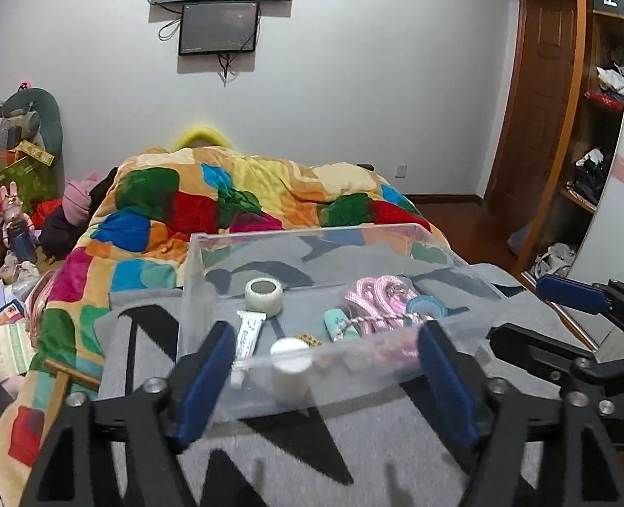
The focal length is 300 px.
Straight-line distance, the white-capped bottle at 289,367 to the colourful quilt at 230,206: 0.622 m.
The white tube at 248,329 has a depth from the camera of 0.257 m.
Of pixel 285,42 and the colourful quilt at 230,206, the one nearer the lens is the colourful quilt at 230,206.
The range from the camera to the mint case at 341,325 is 0.267 m.
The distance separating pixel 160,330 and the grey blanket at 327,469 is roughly 0.196 m.
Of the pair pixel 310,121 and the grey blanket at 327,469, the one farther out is pixel 310,121.
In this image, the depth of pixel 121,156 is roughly 1.378 m.
